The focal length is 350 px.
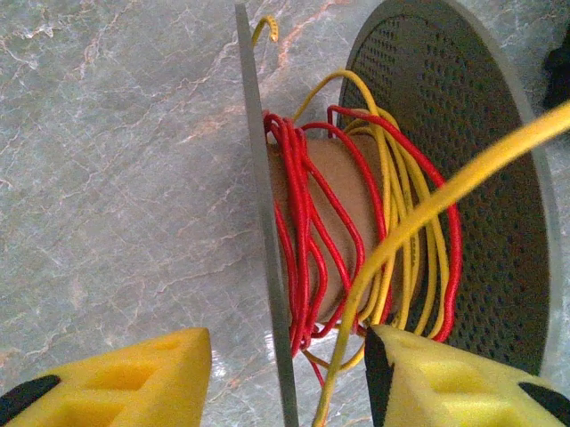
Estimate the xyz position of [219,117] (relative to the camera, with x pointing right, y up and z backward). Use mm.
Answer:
(-45, 71, -258)

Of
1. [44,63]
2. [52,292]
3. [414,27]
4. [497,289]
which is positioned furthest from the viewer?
[52,292]

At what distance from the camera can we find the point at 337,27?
255mm

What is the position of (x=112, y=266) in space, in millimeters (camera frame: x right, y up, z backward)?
(-130, -40, -269)

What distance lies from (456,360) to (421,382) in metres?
0.01

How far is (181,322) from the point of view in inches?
11.09

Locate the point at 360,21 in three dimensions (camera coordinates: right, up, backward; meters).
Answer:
(0.059, 0.142, -0.256)

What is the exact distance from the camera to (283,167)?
135mm

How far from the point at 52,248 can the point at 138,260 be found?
6.4 cm

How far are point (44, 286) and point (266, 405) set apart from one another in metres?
0.20

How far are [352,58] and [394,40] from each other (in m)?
0.05

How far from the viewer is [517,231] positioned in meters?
0.09

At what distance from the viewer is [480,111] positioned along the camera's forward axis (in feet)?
0.32

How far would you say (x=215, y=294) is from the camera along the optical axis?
0.919ft

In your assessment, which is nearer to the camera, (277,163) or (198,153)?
(277,163)

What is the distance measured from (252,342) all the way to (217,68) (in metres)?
0.22

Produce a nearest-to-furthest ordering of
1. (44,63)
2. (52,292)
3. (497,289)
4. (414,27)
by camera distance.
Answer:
1. (497,289)
2. (414,27)
3. (44,63)
4. (52,292)

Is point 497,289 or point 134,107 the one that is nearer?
point 497,289

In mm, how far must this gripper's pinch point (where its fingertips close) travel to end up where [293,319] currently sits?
38

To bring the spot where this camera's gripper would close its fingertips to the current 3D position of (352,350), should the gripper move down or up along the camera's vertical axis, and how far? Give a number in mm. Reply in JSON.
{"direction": "down", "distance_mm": 81}

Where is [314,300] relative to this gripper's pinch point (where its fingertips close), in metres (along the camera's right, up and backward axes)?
(0.012, 0.002, -0.040)

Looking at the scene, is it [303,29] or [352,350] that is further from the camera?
[352,350]

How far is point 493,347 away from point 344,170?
0.253 feet

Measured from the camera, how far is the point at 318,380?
29.9 cm

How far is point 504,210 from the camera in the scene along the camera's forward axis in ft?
0.31

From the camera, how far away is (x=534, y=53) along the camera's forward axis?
27.1 centimetres

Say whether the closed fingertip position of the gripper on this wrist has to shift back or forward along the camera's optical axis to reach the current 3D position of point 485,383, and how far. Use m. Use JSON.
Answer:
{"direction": "back", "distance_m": 0.031}
